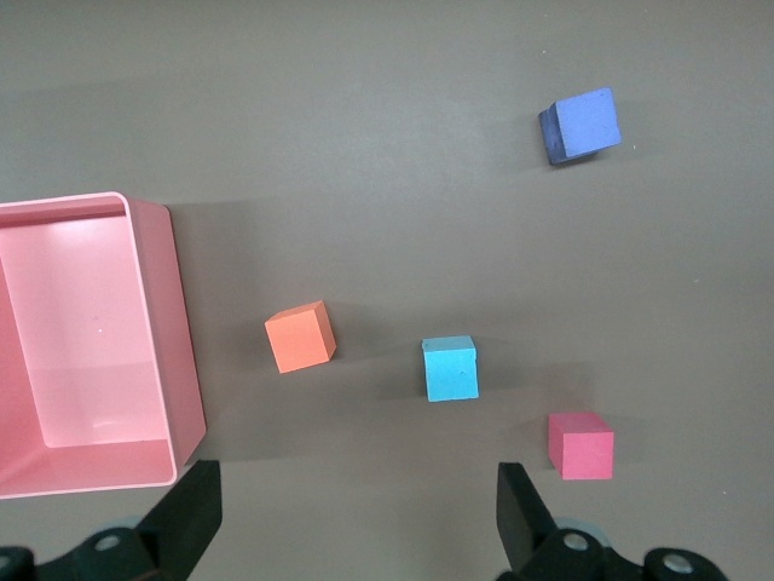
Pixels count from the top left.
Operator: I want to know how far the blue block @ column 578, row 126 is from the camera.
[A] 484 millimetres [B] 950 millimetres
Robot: [A] 484 millimetres
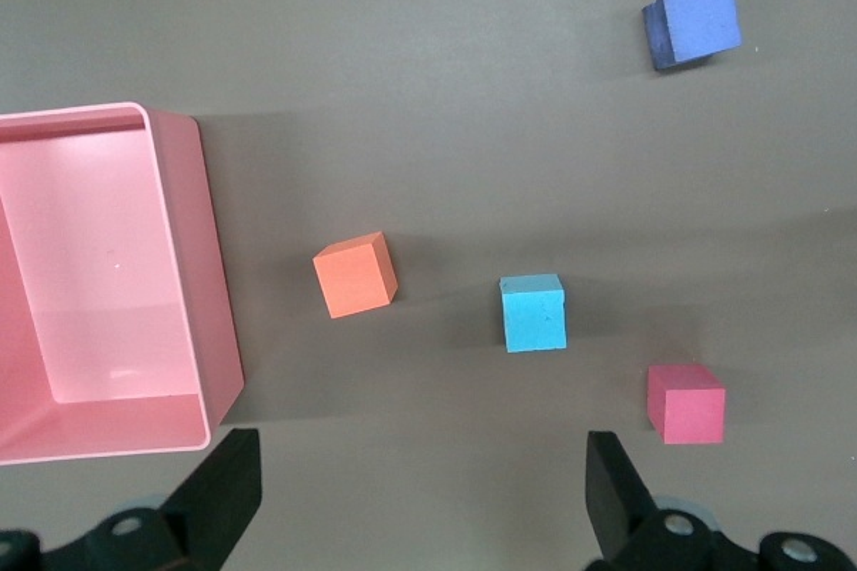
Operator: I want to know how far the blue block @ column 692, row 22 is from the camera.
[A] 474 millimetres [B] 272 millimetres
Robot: [A] 474 millimetres
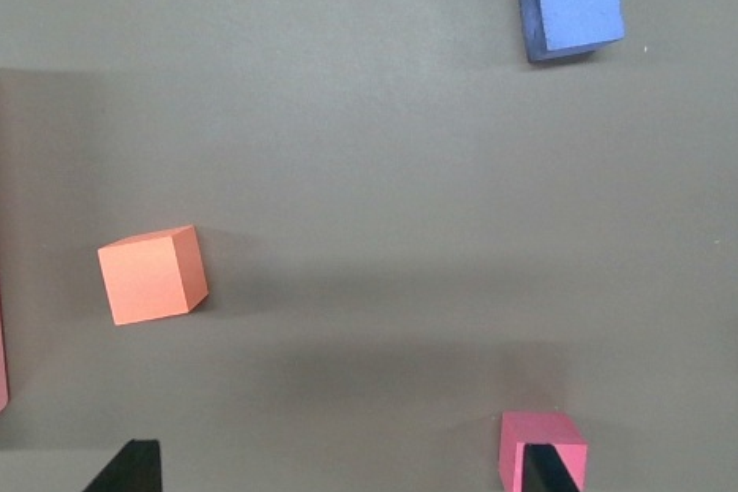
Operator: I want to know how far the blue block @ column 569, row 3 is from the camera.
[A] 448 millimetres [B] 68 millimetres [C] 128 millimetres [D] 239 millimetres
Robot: [A] 448 millimetres
